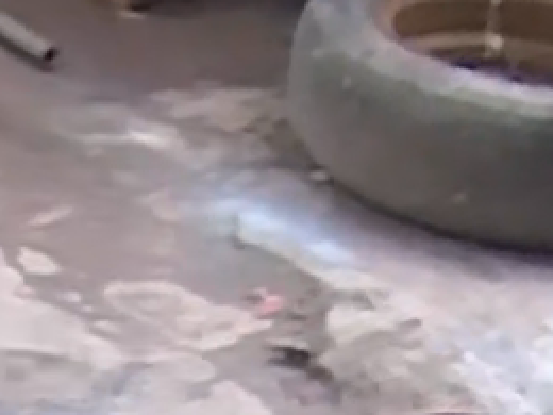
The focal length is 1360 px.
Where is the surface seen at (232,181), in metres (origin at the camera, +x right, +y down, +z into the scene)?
(-0.052, -0.030, 1.620)

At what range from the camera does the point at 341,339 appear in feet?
4.368

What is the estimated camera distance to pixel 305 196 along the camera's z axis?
160.9cm

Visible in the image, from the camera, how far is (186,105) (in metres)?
1.830

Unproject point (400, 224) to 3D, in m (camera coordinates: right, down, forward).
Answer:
(0.144, 0.020, 1.574)

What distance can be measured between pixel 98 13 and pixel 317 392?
1.073 m

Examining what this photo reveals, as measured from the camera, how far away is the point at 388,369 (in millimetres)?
1301

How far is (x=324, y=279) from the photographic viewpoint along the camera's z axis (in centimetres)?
144.1

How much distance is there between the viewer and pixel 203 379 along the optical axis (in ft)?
4.319

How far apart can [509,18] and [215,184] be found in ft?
1.555

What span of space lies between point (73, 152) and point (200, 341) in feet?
1.338

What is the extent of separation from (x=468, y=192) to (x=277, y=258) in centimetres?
22.8

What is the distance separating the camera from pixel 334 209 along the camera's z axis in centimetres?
159.4

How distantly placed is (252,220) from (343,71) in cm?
20.1

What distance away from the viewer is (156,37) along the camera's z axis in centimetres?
221.3

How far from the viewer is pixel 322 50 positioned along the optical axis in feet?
5.316

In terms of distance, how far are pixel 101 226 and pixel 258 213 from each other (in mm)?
181

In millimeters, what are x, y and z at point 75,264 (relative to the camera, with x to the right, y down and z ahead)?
(-223, 64, 1513)
